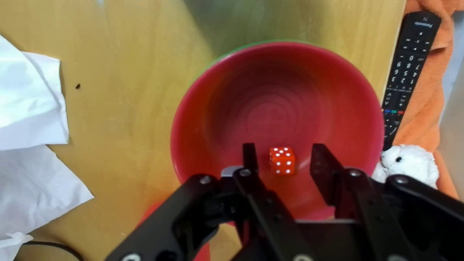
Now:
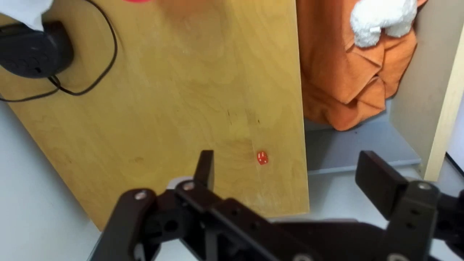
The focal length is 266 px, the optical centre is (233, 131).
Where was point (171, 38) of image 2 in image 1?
out of view
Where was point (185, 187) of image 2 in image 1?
on the gripper
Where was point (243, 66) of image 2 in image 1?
out of view
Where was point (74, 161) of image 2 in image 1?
out of view
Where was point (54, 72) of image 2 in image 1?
out of view
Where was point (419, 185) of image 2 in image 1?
on the gripper
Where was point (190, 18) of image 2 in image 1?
out of view
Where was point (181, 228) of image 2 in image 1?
on the gripper
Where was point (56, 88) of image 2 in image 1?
out of view
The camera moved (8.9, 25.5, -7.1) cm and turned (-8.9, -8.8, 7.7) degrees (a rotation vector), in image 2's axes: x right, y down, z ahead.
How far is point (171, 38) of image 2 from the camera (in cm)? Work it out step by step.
Same point in image 1: out of view, so can't triangulate
Estimated depth ≈ 37.4 cm
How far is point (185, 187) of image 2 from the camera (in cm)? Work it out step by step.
Same point in image 1: it moves with the camera, so can't triangulate
Estimated depth ≈ 11.3 cm
